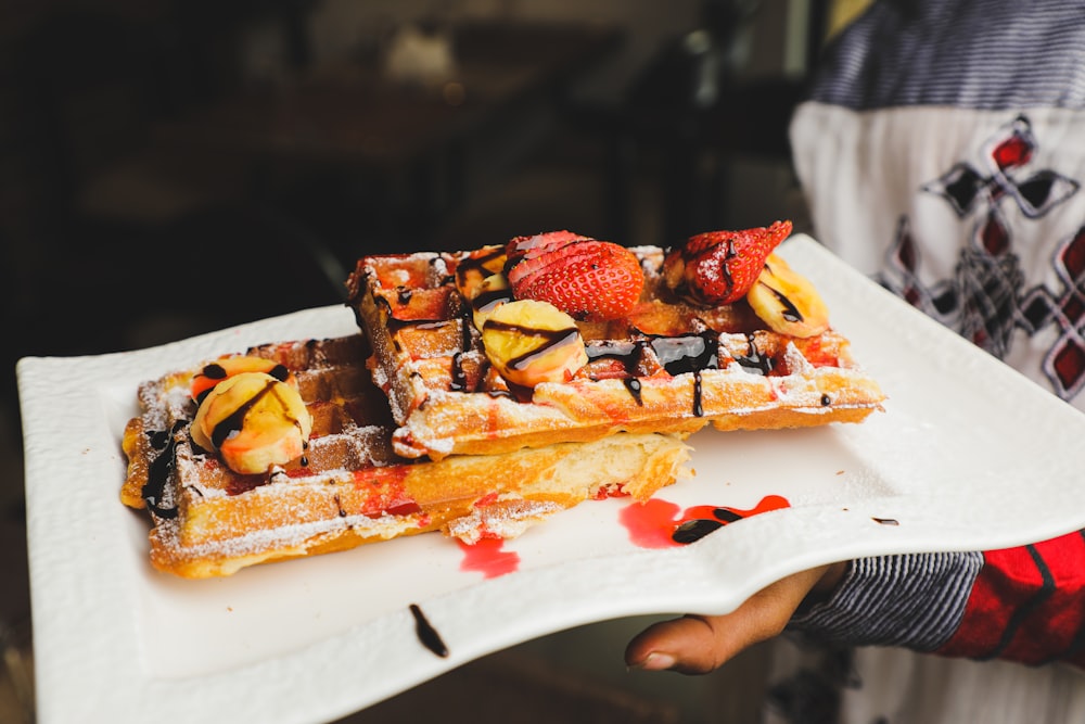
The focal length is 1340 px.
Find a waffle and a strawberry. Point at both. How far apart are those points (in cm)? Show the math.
Waffle: at (350, 473), depth ≈ 38.2 cm
Strawberry: at (576, 276), depth ≈ 39.6 cm
Difference in the image plane ≈ 8.6 cm
Depth difference = 39.6 − 38.2 = 1.4 cm
Distance = √(difference in the image plane² + depth difference²) = √(8.6² + 1.4²) = 8.7 cm
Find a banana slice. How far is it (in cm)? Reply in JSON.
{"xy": [253, 422], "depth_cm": 38.1}
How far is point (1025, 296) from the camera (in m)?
0.46
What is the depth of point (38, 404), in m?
0.41
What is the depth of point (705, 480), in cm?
40.9
